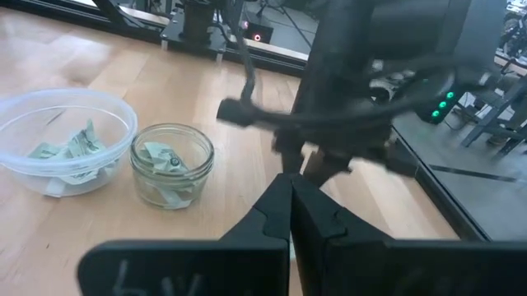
Would nudging the camera leftward bring the bowl located at (68,127) closer to the middle of the view?
Answer:
Yes.
Suppose the jar gets nudged to the right in the picture; would it end up more centred?
Answer:
Yes.
Where, right or left, would the bowl located at (68,127) be in a left-right mirrored copy of the picture?
Answer:
Right.
